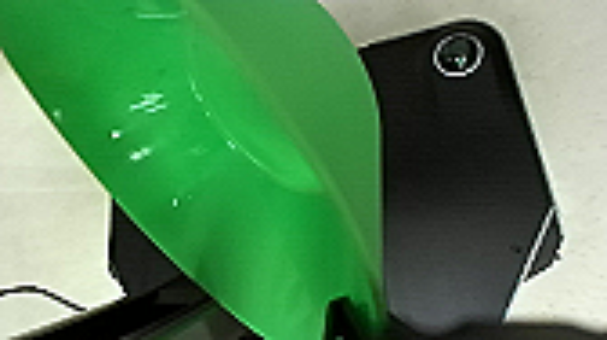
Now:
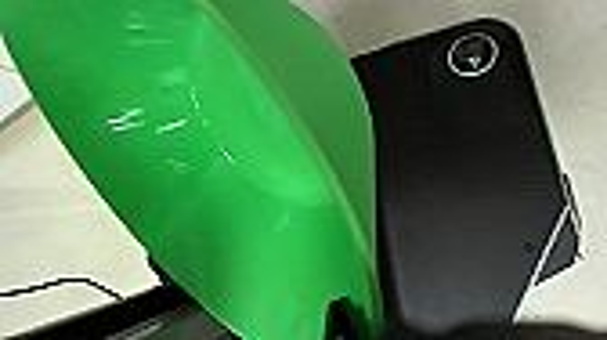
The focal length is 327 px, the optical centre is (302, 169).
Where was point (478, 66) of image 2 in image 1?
[464, 66]
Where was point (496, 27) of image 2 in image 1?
[480, 27]
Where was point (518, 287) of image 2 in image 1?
[507, 287]
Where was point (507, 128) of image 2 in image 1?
[494, 128]
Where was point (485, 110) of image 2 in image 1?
[472, 110]
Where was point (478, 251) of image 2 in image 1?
[467, 252]
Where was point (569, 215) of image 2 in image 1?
[554, 215]
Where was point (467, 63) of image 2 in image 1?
[453, 63]
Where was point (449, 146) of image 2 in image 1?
[437, 146]
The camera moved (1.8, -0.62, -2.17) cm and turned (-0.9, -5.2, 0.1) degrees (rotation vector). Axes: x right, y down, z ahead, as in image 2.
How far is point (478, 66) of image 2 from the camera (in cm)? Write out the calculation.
In image 1: (464, 66)
Lens distortion: small
Without the rotation = (464, 66) rotated by (0.9, 5.2, -0.1) degrees = (504, 55)
Parallax in x = 504 − 478 = 26 px
Pixels from centre = 504 − 302 = 202 px
Depth = (focal length × move right − pixels from centre × move ahead) ÷ parallax = (327 × 1.8 − 202 × (-2.17)) ÷ 26 = (588.6 − (-438.34)) ÷ 26 = 1026.94 ÷ 26 = 39.5 cm
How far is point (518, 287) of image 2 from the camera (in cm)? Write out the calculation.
In image 1: (507, 287)
Lens distortion: small
Without the rotation = (507, 287) rotated by (0.9, 5.2, -0.1) degrees = (550, 288)
Parallax in x = 550 − 518 = 32 px
Pixels from centre = 550 − 302 = 248 px
Depth = (focal length × move right − pixels from centre × move ahead) ÷ parallax = (327 × 1.8 − 248 × (-2.17)) ÷ 32 = (588.6 − (-538.16)) ÷ 32 = 1126.76 ÷ 32 = 35.2 cm
